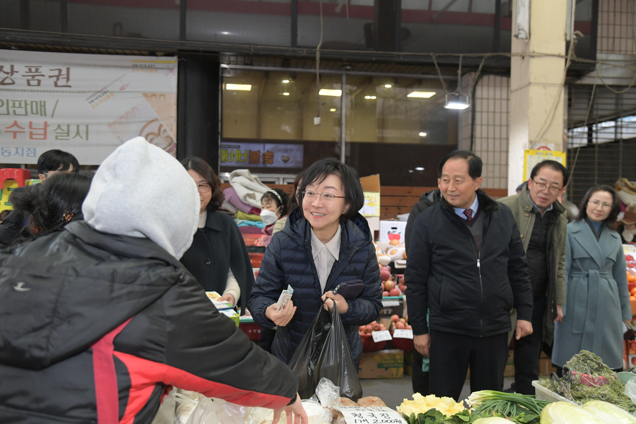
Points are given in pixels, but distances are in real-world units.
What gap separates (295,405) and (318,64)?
6.62 meters

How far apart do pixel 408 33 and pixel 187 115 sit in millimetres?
3892

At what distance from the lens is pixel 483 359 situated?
2658 mm

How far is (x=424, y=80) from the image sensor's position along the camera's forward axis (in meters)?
7.87

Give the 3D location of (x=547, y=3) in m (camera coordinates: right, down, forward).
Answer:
(2.83, -2.57, 5.34)

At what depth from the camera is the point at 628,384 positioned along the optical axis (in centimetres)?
186

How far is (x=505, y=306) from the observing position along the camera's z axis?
266 cm

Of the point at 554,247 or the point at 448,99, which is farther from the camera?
the point at 448,99

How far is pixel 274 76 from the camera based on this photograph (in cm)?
752

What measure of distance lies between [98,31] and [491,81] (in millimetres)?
6509

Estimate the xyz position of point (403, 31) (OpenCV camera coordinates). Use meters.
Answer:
(1.44, -3.01, 7.24)

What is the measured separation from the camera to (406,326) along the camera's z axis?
445cm

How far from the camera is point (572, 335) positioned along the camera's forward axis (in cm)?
360

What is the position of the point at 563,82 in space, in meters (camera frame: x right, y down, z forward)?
(3.16, -1.66, 5.58)

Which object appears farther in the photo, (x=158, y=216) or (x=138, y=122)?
(x=138, y=122)

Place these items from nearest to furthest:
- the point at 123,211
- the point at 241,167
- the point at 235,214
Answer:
1. the point at 123,211
2. the point at 235,214
3. the point at 241,167

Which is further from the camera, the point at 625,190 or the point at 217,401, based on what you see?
the point at 625,190

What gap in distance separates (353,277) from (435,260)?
2.70 ft

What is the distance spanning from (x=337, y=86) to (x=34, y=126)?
4.83 metres

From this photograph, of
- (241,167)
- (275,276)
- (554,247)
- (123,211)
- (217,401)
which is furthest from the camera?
(241,167)

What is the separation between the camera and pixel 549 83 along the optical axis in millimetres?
5570

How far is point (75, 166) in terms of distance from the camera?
335 cm

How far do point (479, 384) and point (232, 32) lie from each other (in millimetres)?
6183
